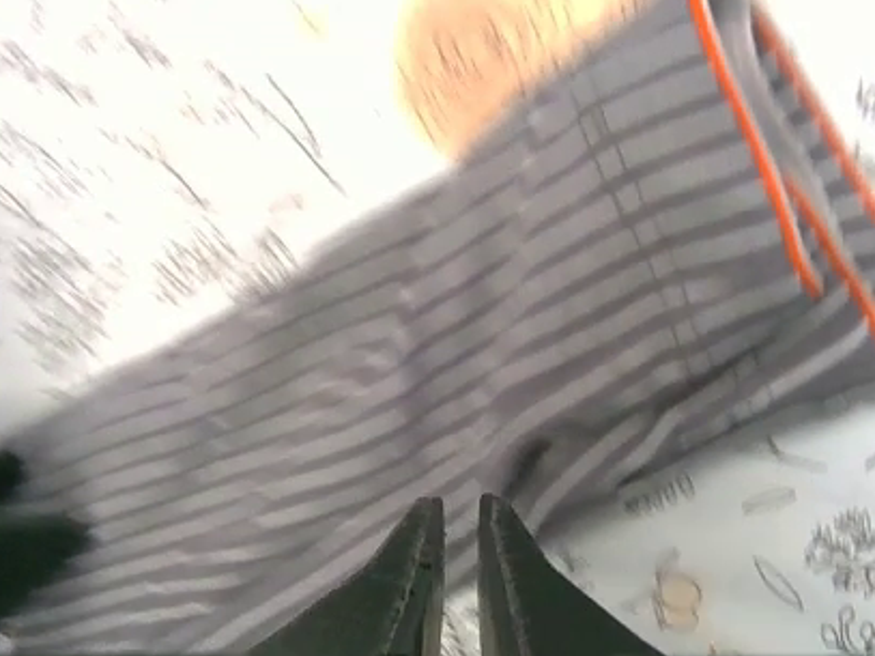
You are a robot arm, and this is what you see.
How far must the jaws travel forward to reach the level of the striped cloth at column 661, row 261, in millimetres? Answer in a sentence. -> The fingertips would draw even with the striped cloth at column 661, row 261 after a forward move of 40mm.
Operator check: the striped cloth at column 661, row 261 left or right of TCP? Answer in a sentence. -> To center on the striped cloth at column 661, row 261, the arm must translate right.
